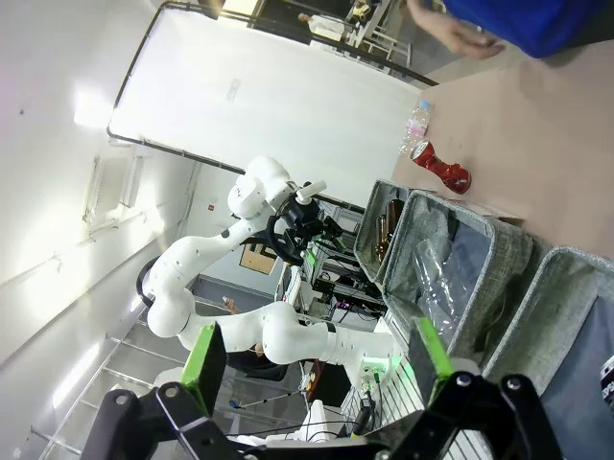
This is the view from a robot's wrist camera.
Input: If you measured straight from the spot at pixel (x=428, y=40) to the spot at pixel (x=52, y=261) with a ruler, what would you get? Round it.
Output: 4.2 m
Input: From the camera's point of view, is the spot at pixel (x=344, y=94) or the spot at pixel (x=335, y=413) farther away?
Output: the spot at pixel (x=344, y=94)
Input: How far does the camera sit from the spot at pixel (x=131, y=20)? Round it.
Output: 2.1 m
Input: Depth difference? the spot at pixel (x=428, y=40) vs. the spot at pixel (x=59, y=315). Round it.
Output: 1.1 m
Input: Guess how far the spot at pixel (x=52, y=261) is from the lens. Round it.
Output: 2.0 m
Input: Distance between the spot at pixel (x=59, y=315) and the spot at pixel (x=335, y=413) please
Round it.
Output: 2.4 m
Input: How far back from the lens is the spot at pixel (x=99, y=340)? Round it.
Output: 3.1 m
